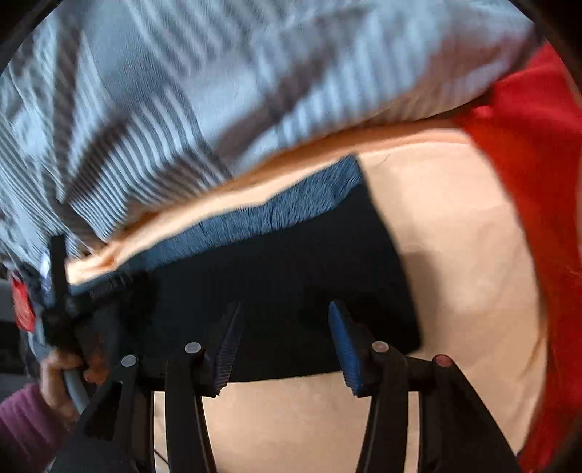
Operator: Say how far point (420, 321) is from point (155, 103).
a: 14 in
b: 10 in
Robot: b
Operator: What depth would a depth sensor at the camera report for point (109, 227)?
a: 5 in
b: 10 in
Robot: b
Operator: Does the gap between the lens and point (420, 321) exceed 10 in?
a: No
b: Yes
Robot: a
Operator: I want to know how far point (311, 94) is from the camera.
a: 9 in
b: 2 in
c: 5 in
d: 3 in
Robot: c
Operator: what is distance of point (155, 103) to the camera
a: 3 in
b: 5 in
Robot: b
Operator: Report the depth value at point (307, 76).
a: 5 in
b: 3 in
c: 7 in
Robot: a
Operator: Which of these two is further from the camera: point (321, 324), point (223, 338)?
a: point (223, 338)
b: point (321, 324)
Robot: b
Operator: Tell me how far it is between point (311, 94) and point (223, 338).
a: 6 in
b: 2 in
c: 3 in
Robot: a
